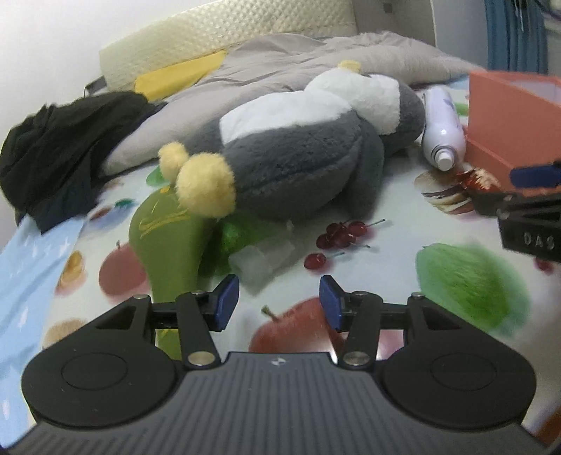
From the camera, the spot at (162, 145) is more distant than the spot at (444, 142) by 20.9 centimetres.
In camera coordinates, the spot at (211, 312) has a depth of 9.9 centimetres.
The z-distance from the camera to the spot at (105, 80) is 134.5 centimetres.
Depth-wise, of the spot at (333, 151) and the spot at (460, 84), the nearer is the spot at (333, 151).
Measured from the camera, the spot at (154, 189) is 37.9 centimetres away.
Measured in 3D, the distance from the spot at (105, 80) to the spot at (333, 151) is 195.0 centimetres.
